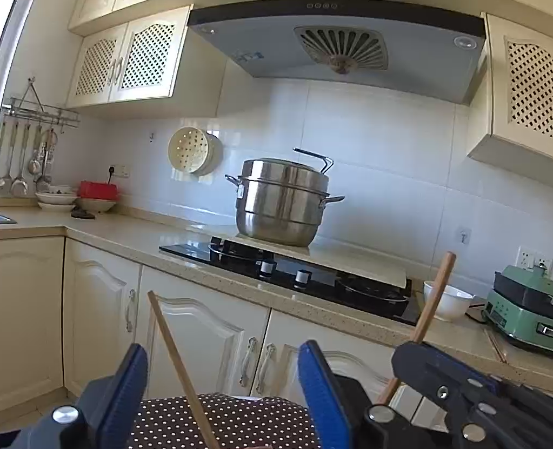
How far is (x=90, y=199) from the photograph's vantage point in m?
1.519

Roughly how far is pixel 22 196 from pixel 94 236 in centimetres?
73.6

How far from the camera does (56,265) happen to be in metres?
1.021

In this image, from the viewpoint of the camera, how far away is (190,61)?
1.252 m

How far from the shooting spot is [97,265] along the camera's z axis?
988mm

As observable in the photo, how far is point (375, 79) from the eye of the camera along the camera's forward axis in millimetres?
1195

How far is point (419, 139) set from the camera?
1.193 meters

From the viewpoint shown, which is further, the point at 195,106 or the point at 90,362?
the point at 195,106

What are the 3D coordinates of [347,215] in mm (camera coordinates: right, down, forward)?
(279, -37, 1294)

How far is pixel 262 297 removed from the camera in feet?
2.538

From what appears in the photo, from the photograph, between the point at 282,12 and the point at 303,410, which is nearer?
the point at 303,410

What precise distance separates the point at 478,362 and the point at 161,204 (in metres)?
1.520

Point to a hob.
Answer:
(289, 272)

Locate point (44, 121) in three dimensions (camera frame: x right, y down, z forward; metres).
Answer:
(-1.154, -0.581, 1.355)

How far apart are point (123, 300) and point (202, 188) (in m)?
0.728

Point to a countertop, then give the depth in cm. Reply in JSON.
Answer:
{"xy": [326, 304], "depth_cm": 76.3}

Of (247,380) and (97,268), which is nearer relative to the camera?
(247,380)

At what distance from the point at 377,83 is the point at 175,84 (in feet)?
2.620

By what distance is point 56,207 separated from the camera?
1353 millimetres

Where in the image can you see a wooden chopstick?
(191, 390)
